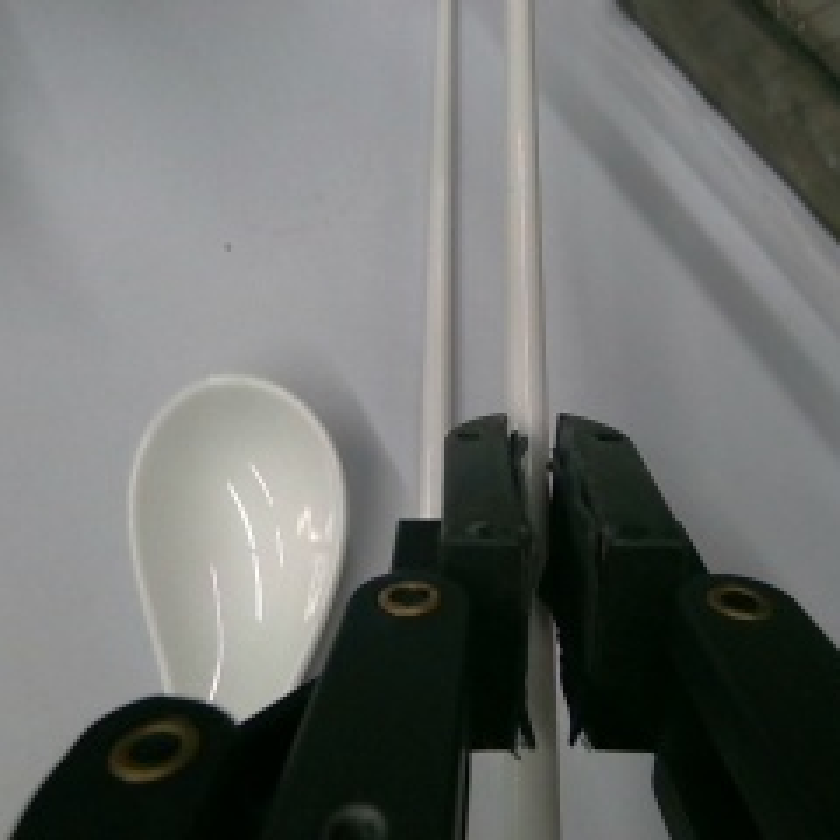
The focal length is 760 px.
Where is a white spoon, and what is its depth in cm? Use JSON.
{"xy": [236, 481], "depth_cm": 15.8}
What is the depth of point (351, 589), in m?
0.151
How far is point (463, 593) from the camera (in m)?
0.067
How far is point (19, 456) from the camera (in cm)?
16.9
